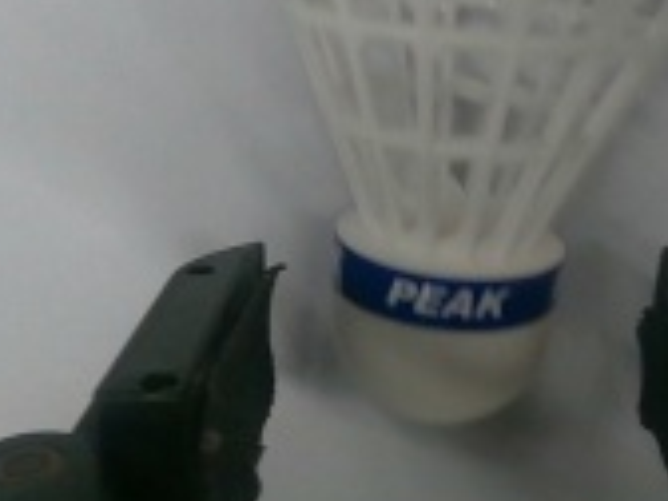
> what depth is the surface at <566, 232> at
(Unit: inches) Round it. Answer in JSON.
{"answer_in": 4}
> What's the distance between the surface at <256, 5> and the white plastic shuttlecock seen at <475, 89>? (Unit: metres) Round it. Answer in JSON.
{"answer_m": 0.05}
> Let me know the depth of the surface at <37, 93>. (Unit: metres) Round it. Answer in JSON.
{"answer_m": 0.11}
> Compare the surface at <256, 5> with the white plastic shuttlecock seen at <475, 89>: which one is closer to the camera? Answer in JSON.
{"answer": "white plastic shuttlecock seen at <475, 89>"}
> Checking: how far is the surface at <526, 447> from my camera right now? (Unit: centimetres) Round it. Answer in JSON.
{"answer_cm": 11}
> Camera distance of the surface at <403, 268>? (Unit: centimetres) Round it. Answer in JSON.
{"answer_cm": 9}
